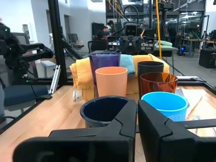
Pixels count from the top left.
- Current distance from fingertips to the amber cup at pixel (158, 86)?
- approx. 248mm
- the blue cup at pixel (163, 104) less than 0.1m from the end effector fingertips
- no
